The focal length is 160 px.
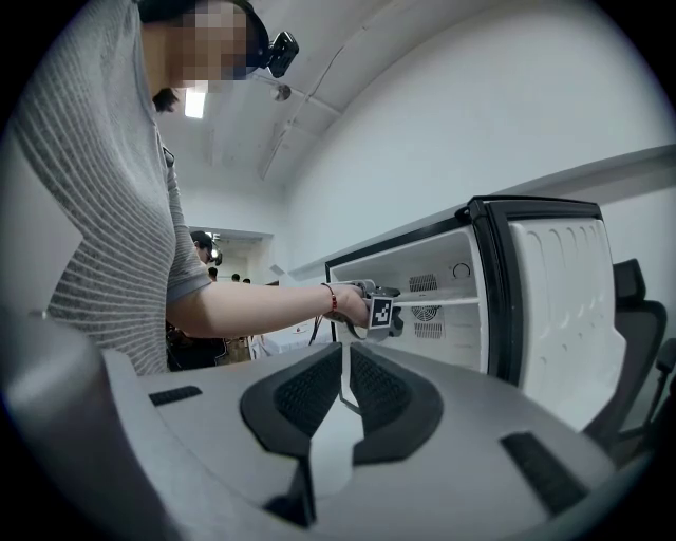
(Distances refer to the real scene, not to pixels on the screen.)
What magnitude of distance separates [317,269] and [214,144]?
225.2cm

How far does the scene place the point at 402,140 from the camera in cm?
89.8

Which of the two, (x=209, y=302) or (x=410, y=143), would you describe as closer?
(x=209, y=302)

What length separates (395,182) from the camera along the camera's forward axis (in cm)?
97.8

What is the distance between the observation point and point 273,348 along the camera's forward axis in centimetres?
120.8

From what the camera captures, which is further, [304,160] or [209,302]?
[304,160]

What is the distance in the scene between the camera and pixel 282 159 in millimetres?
2015

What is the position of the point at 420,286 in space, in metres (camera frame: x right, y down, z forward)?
(0.255, 0.060, 0.468)

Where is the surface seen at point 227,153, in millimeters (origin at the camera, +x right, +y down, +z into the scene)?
(-1653, -1686, 1768)

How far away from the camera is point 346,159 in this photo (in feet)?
4.407

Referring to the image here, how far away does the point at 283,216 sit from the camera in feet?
8.291

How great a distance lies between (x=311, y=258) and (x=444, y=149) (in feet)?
5.142

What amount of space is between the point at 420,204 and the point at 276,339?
4.822 ft

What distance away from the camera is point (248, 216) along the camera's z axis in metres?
2.153

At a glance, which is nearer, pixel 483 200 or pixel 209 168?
pixel 483 200

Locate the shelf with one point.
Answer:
[449, 301]

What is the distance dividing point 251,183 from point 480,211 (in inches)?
114.71

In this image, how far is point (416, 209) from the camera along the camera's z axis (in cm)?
88.1
